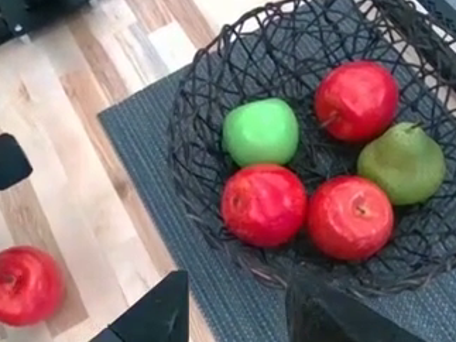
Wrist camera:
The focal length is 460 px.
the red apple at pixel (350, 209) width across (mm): 77
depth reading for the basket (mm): 518
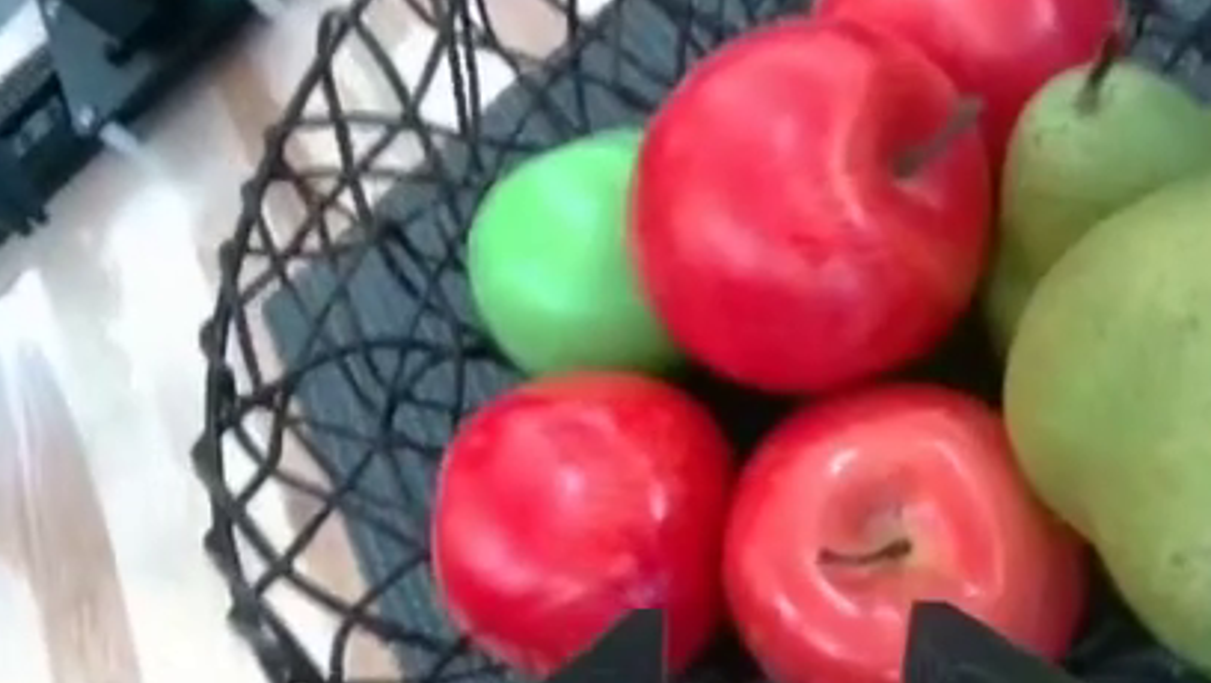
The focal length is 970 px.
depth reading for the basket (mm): 389
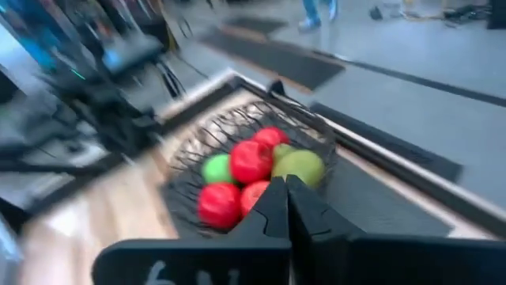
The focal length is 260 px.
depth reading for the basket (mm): 719
